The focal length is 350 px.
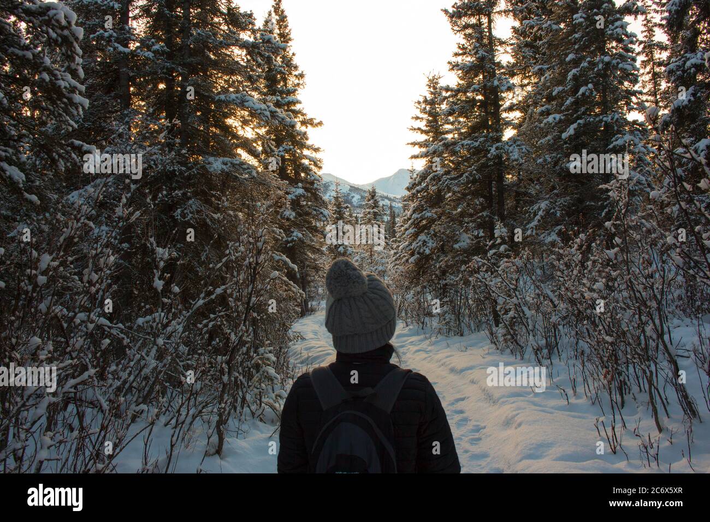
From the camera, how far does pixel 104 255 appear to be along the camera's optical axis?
2.98 metres

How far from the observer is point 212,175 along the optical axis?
25.1 feet

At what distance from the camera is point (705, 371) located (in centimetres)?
405

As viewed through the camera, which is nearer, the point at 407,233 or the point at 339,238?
the point at 407,233

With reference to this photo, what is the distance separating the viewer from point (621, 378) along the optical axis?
4.89 meters

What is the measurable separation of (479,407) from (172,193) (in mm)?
7018

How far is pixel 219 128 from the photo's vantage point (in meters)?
8.30

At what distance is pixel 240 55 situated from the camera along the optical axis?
862cm

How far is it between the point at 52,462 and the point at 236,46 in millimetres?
8566

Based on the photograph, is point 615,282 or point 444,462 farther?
point 615,282

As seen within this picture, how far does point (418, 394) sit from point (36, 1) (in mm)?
5526

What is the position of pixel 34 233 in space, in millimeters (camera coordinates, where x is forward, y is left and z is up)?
(3971, 3639, 313)

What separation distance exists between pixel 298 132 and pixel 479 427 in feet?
45.6

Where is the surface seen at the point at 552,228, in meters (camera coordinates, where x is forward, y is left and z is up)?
(12.23, -6.91, 1.14)

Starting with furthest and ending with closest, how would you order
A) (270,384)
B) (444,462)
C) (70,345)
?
(270,384) → (70,345) → (444,462)

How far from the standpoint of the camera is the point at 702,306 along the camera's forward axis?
7000mm

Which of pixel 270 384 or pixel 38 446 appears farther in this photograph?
pixel 270 384

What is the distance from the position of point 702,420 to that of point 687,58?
12.0 m

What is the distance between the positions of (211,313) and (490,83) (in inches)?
452

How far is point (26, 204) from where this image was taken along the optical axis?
4.43m

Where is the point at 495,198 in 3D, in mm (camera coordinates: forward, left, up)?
(13164, -5296, 2355)

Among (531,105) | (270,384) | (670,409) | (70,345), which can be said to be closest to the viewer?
(70,345)
